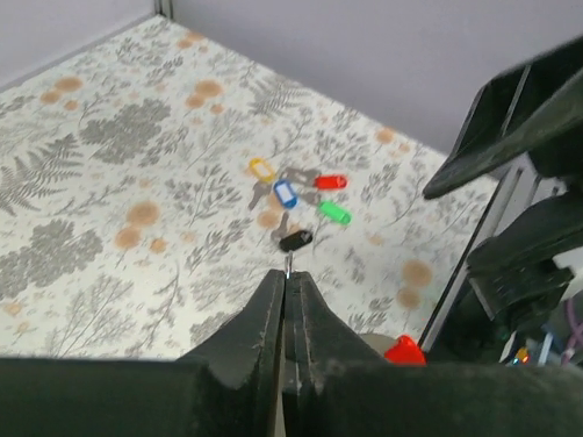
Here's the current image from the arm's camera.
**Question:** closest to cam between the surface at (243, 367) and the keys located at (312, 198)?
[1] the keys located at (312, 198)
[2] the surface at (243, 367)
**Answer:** 2

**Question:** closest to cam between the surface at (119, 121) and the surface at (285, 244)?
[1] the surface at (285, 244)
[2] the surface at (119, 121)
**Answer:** 1

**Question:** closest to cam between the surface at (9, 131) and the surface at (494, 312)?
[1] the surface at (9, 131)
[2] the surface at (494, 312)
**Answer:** 2

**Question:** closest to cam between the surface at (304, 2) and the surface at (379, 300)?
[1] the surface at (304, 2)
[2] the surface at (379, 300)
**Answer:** 2

